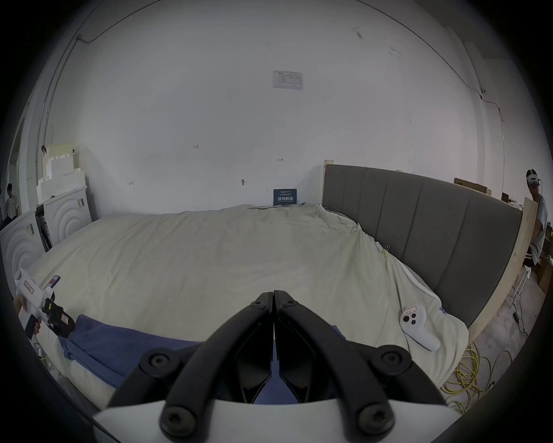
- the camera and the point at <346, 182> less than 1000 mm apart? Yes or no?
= Yes.
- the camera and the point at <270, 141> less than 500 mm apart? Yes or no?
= No.
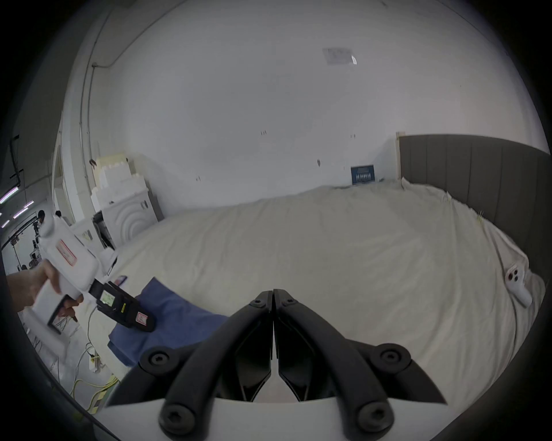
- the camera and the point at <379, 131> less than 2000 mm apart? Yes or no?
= Yes.
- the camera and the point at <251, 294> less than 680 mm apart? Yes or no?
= Yes.
